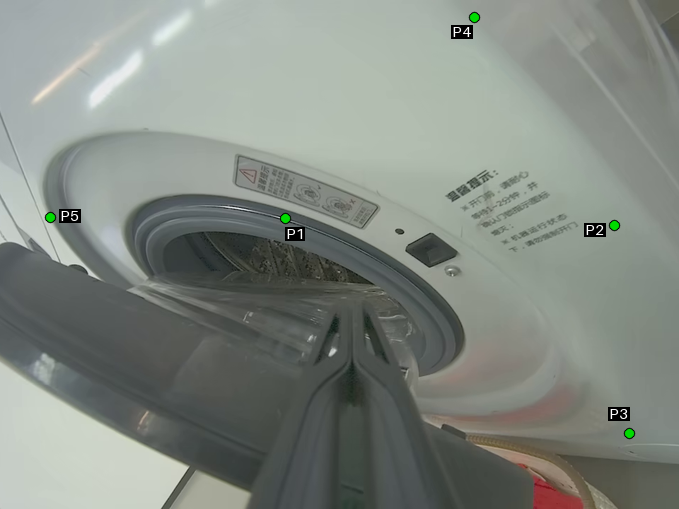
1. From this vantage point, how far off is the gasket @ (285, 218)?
20.2 centimetres
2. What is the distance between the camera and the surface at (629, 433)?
30.8 centimetres
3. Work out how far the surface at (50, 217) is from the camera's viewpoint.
26.4 centimetres
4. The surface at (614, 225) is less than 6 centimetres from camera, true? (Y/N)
N
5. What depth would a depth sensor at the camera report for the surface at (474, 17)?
8.4 centimetres
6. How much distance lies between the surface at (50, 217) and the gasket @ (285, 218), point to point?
20.4 centimetres
